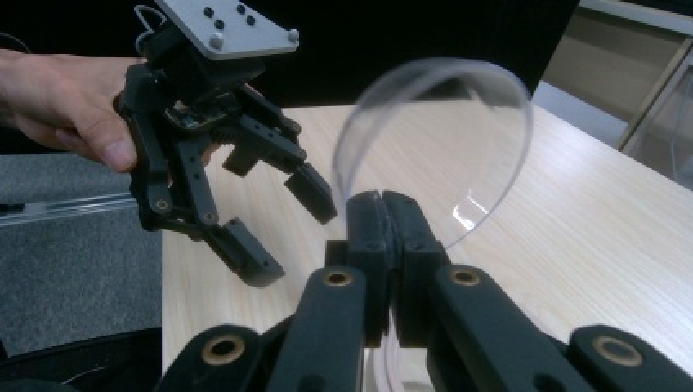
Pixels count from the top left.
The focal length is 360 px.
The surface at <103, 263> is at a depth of one thousand two hundred fourteen millimetres.
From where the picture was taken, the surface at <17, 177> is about one thousand five hundred fifty-five millimetres away.
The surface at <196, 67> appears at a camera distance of one hundred seventy-three millimetres.
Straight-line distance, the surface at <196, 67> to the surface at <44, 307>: one thousand two hundred eighty-nine millimetres.
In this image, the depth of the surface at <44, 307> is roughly one thousand sixty-seven millimetres.
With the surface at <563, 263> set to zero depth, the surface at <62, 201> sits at one thousand one hundred twenty-five millimetres.
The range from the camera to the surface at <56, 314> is one thousand fifty millimetres.
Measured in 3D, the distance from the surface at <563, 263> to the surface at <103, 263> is one thousand three hundred seventy-six millimetres.
